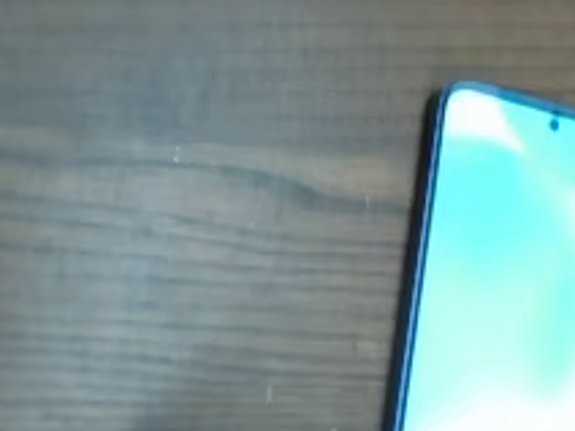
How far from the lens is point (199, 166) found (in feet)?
0.759

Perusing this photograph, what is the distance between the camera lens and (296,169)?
0.241 metres

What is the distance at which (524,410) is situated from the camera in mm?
248

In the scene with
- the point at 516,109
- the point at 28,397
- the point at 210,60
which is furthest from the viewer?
the point at 516,109

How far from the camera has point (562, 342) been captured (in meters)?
0.254

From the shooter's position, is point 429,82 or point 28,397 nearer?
point 28,397

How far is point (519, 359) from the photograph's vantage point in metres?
0.249

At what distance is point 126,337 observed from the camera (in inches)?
8.68

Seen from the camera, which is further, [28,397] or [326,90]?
[326,90]

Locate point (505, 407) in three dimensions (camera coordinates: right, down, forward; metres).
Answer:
(0.059, 0.052, 0.246)

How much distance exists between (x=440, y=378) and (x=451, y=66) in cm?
9.0

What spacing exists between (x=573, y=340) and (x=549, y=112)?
6.6cm

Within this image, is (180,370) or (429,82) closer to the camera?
(180,370)

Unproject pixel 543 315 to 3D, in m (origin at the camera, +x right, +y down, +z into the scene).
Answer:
(0.072, 0.028, 0.253)

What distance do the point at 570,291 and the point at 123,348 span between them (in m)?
0.127

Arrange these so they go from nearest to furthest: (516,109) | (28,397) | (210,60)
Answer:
(28,397) → (210,60) → (516,109)

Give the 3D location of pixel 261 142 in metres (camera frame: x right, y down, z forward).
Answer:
(-0.007, -0.020, 0.238)

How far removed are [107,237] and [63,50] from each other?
0.162 ft

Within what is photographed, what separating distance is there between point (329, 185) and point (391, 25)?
5.2cm

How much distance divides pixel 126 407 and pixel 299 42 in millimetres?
108

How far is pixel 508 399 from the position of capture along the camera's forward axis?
9.72 inches

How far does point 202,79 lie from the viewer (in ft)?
0.768

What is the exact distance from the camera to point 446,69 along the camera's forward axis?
260 millimetres
